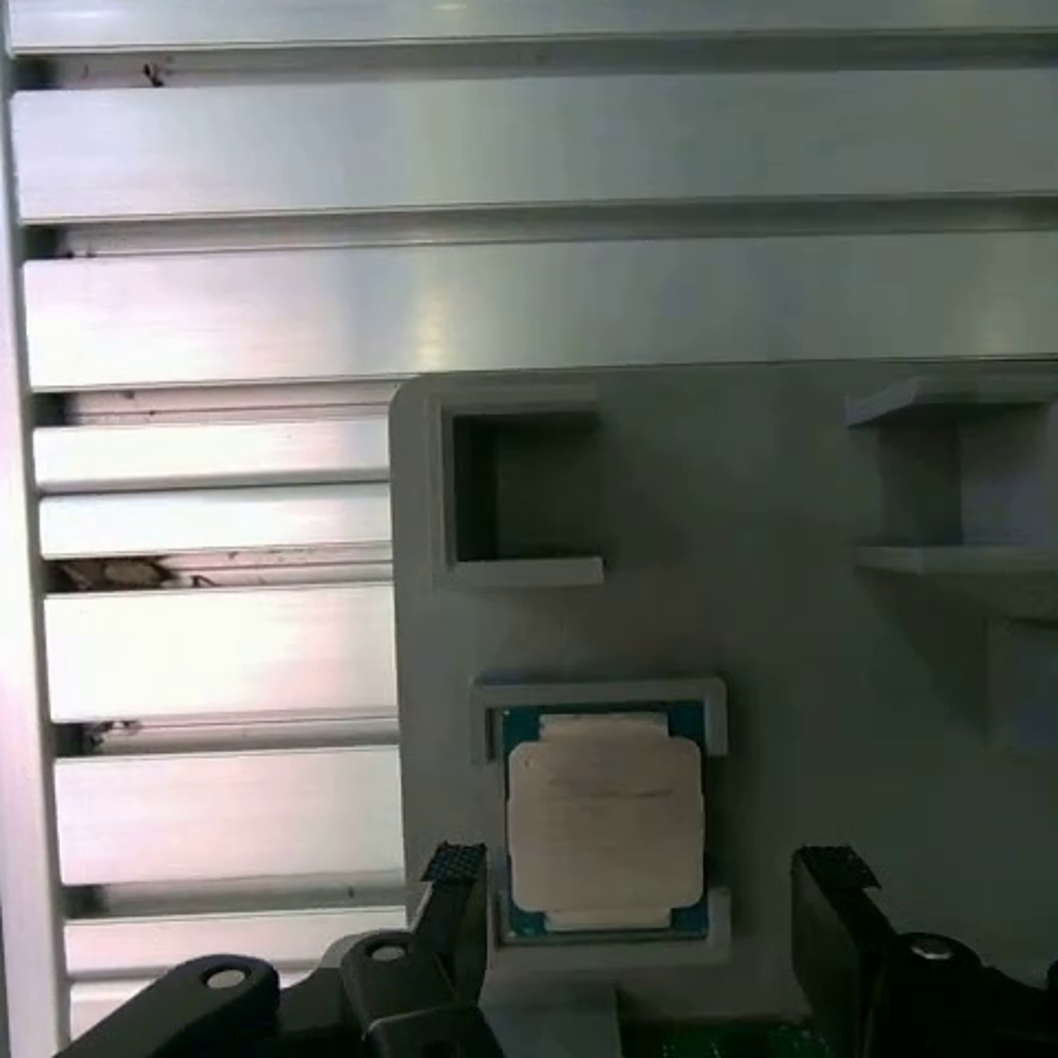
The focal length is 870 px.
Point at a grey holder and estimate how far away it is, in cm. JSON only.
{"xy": [979, 457], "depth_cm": 19.6}
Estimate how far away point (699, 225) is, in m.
0.211
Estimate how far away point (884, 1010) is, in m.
0.099
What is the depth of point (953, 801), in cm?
21.0
